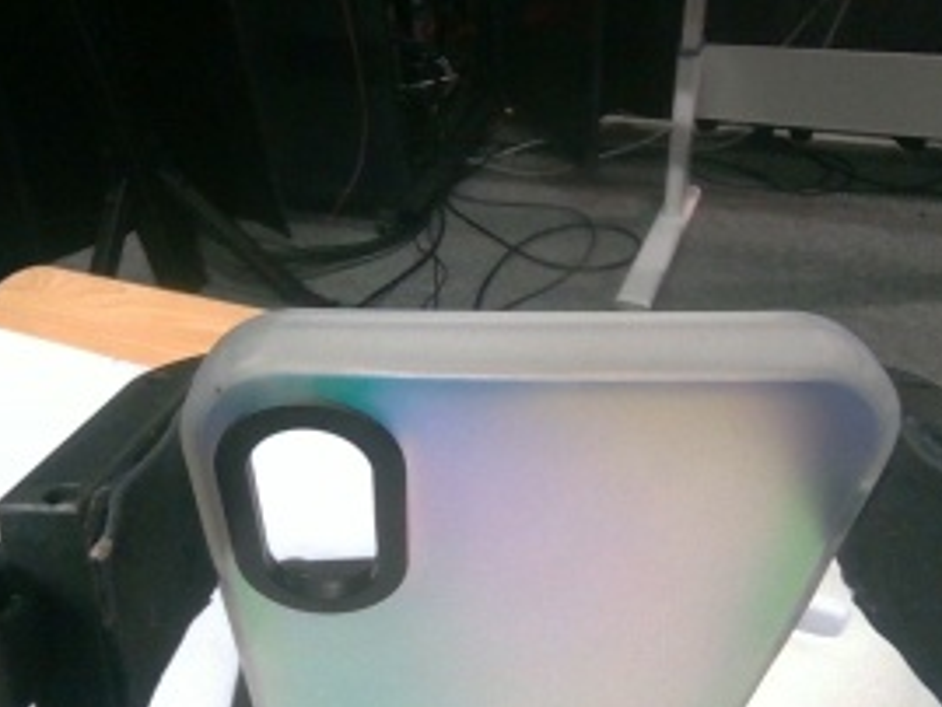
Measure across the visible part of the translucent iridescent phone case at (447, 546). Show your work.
Real size ≈ 6.1 cm
Edge pixels: (211, 546), (835, 546)
Apparent size = 835 - 211 = 624 px
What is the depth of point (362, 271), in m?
1.69
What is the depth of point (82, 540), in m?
0.07
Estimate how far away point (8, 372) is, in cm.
49.8
